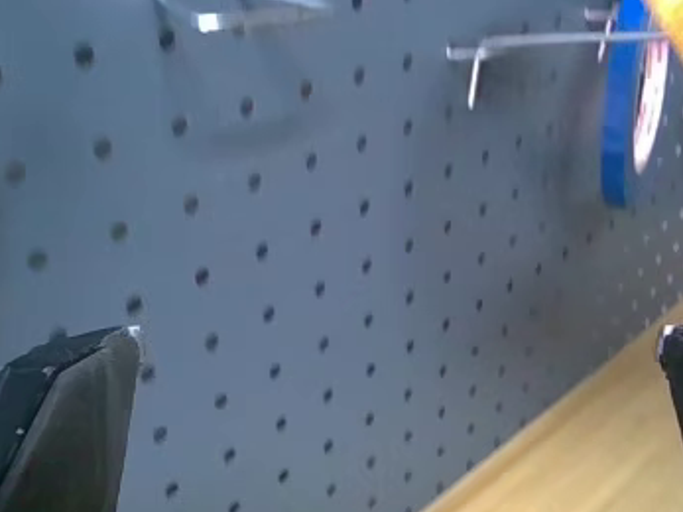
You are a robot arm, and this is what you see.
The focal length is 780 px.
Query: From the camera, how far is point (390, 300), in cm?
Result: 32.1 cm.
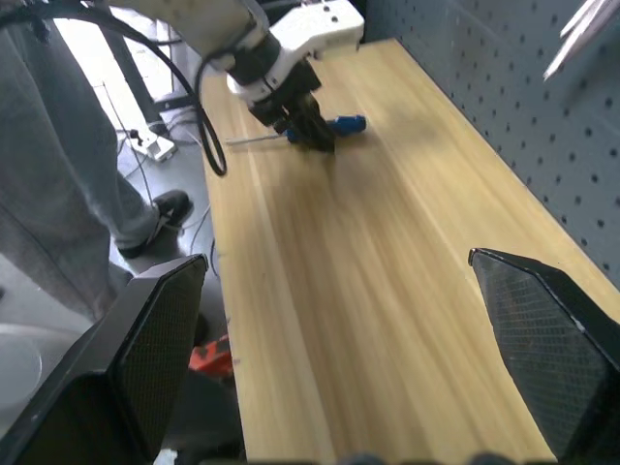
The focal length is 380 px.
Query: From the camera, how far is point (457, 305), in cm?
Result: 28.5 cm.
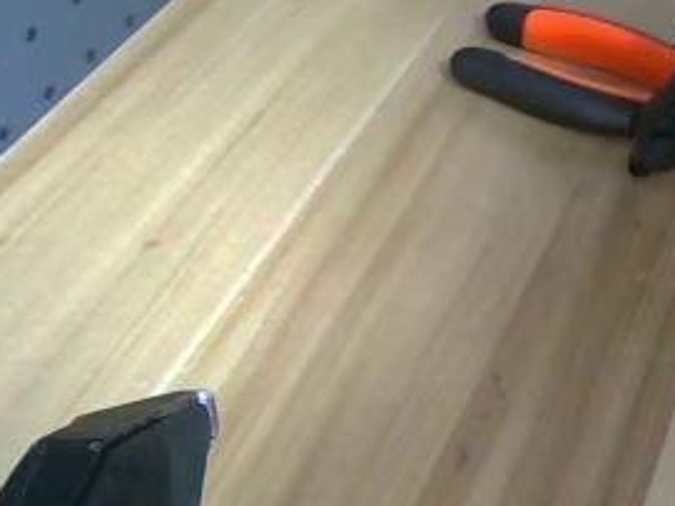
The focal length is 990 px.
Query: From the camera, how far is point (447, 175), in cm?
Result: 34.5 cm.
